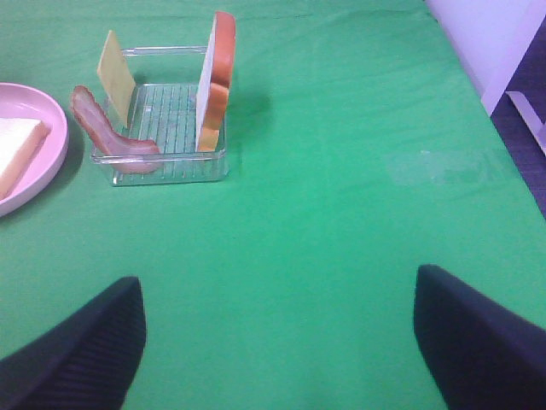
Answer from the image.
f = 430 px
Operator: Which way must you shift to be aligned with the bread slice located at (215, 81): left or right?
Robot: left
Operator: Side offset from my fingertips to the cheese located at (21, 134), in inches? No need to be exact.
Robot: 10 left
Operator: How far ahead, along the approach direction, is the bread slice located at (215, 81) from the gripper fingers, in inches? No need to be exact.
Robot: 12
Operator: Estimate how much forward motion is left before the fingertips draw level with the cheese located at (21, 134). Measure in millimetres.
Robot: 356
